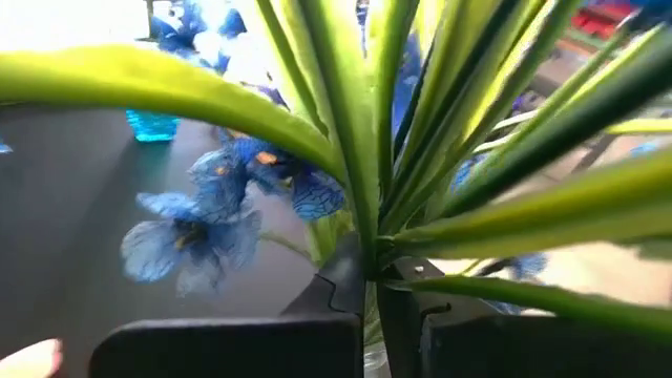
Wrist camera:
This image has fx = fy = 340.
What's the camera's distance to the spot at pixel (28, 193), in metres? I'd say 0.370 metres.
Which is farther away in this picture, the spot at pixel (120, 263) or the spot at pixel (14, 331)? The spot at pixel (120, 263) is farther.
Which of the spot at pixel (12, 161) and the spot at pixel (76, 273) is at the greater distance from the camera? I'd go with the spot at pixel (12, 161).
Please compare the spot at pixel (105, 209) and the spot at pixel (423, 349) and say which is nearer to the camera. The spot at pixel (423, 349).
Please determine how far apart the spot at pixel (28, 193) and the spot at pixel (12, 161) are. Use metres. That's roughly 0.063 metres.
